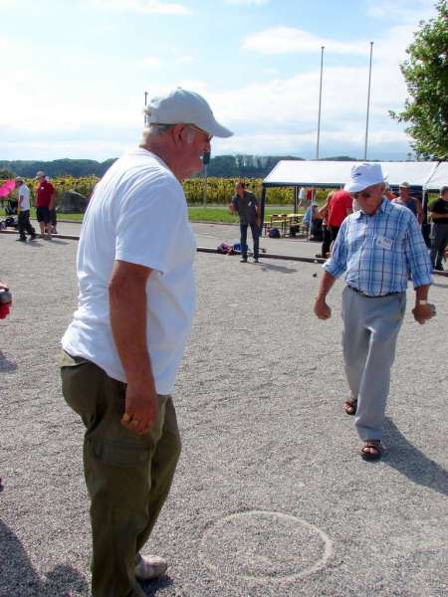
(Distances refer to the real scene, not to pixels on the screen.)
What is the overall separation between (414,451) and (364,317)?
38.8 inches

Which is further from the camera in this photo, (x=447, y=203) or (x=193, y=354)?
(x=447, y=203)

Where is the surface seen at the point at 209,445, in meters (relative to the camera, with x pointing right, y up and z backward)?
(-0.10, -1.00, -4.53)

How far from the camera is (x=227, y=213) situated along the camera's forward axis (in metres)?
36.0

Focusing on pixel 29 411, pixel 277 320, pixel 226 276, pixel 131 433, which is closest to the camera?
pixel 131 433

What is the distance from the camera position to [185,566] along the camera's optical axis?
3.10m

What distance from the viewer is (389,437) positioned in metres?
4.87

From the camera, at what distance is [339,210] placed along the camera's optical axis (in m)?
14.1

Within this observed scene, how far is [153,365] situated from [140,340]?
0.21 m

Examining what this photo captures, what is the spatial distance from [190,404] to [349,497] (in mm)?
1800

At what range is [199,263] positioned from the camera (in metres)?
15.2

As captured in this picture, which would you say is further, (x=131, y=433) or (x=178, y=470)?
(x=178, y=470)

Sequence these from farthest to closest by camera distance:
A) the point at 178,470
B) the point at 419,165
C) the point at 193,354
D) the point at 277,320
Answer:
the point at 419,165 → the point at 277,320 → the point at 193,354 → the point at 178,470

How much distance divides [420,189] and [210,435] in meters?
16.8

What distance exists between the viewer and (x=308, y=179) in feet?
70.5

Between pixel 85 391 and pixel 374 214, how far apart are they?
2963 millimetres

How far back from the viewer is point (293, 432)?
4848 millimetres

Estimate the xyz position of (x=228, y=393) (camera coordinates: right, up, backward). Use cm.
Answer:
(4, -81, -566)

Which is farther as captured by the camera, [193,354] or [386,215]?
[193,354]

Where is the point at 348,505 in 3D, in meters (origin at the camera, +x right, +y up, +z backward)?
(0.71, -1.17, -3.75)

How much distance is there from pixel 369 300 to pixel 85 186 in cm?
4350

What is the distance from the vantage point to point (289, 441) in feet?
15.3

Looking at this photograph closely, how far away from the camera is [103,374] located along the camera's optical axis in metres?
2.35
